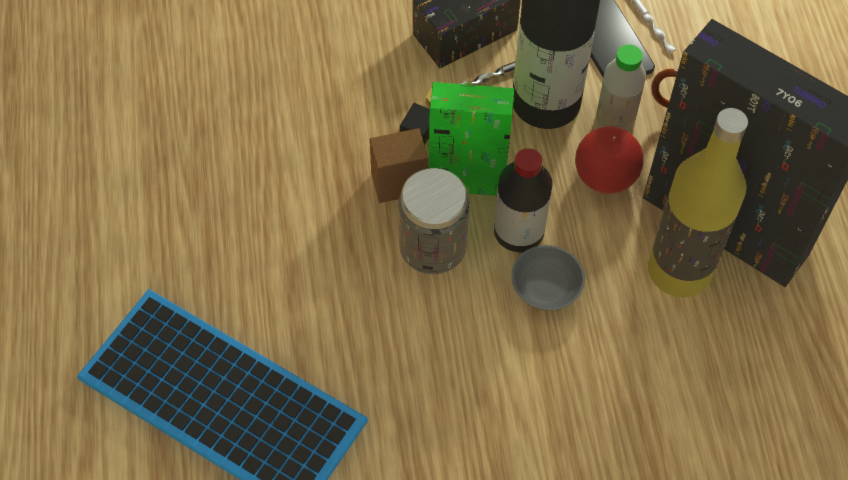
need distance pixel <615, 169> to the box at <773, 147>
1. 0.1 m 2. 0.2 m
2

need distance pixel <829, 196> to the bottle at <522, 202>
1. 0.7 m 2. 0.2 m 3. 0.1 m 4. 0.3 m
4

need distance the bowl at <548, 277> to pixel <135, 389>
1. 2.1 m 2. 1.0 m 3. 0.5 m
3

